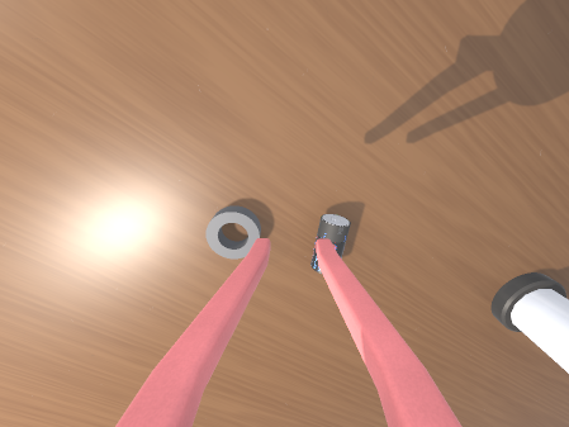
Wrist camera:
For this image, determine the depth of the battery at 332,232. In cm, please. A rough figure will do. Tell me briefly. Along the camera's viewing axis, the battery at 332,232 is 24 cm out.
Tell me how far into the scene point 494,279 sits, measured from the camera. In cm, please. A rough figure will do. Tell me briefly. Relative to the camera, point 494,279 sits at a depth of 31 cm.
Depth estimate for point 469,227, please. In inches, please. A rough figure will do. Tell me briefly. Looking through the camera, point 469,227 is about 11 in away.
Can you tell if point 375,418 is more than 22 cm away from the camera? Yes
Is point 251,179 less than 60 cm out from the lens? Yes
